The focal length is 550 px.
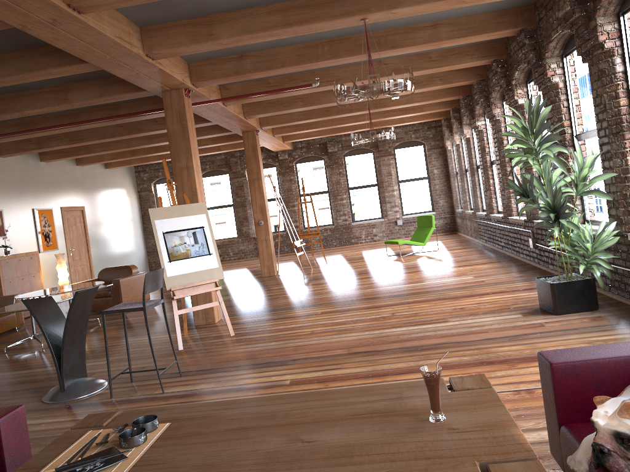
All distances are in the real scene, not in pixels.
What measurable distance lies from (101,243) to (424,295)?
9.93 m

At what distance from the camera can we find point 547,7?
614cm

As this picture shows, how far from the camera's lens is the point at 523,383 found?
3563 millimetres

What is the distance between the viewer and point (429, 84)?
9.59 metres

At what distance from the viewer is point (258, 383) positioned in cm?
434

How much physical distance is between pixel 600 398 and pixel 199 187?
5965mm

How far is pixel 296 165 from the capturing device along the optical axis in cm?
1639

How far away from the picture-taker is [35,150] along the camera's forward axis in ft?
34.3

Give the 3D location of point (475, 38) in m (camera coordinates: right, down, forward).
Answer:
(1.99, -2.14, 6.76)

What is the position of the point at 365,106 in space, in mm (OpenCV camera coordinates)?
(538, -1127, 5852)

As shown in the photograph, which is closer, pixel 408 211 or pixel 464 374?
pixel 464 374

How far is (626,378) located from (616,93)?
372cm

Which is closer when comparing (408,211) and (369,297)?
(369,297)

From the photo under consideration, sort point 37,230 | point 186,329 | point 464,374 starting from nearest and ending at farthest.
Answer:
point 464,374 < point 186,329 < point 37,230

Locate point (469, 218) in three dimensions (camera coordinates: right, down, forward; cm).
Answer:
(378, 19, 1332)

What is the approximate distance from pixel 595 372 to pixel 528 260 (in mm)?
6749

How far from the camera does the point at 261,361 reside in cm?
496

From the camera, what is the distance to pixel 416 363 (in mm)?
4284

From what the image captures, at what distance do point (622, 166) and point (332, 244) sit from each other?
1144 centimetres

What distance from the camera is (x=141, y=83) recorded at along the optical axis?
21.4ft

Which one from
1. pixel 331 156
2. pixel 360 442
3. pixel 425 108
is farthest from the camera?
pixel 331 156

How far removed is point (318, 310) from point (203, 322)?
59.4 inches
